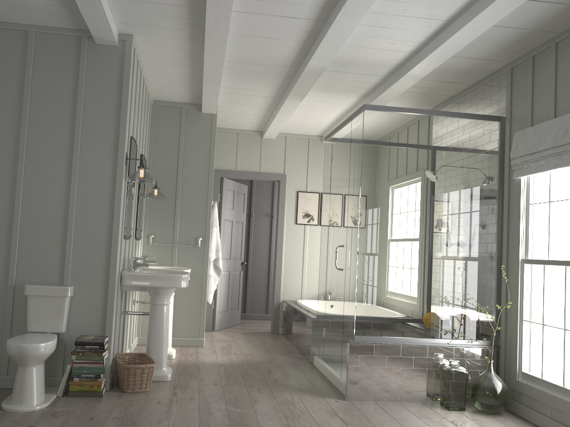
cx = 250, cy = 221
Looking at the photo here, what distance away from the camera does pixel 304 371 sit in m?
4.68

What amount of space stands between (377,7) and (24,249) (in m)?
3.07

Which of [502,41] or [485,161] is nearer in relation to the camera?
[502,41]

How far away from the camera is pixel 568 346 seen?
3271 mm

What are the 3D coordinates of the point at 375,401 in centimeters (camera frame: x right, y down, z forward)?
(97, 141, 384)

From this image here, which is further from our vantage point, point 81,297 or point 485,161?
point 485,161

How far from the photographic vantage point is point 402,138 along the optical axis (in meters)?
4.02

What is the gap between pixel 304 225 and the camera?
6.83m

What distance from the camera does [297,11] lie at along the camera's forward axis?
338 cm

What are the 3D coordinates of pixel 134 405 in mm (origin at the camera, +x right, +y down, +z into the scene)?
(-812, 1291, 3451)

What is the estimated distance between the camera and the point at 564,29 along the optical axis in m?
3.43

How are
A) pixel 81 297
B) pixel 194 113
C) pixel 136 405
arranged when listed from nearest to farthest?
pixel 136 405
pixel 81 297
pixel 194 113

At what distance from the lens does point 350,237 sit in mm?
4143

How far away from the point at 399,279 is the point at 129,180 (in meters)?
2.33

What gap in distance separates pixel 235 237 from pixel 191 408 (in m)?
3.89

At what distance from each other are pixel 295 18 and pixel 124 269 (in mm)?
2426

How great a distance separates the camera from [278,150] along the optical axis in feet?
22.4

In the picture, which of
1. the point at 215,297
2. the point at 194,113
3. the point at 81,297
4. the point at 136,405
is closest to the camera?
the point at 136,405

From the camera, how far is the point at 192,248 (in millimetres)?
5629

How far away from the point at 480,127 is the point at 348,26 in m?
1.55

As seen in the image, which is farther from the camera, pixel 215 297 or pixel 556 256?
pixel 215 297

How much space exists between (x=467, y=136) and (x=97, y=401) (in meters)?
3.55

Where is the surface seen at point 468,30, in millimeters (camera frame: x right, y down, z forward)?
(1473, -1284, 3315)
